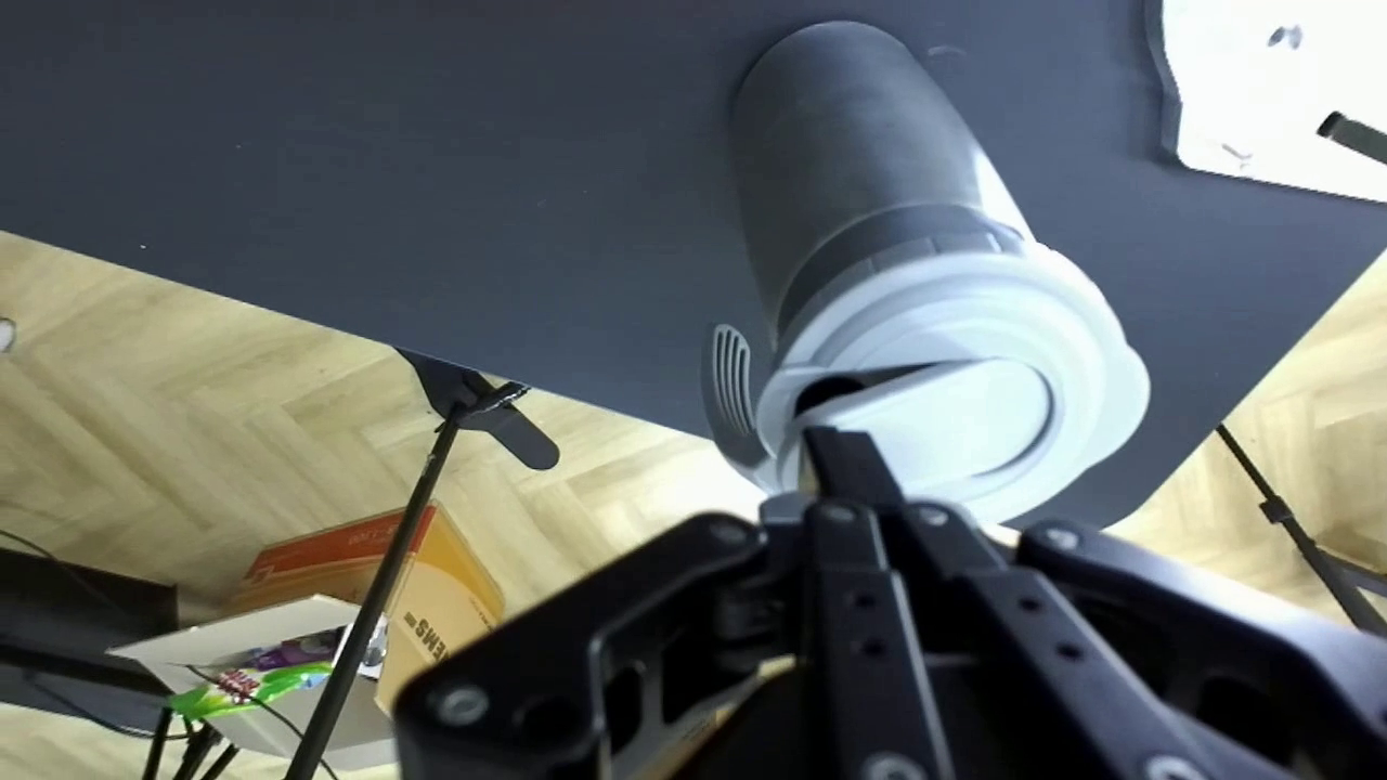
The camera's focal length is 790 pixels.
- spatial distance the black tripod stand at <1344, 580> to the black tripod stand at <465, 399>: 129.3 cm
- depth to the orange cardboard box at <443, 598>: 149.1 cm
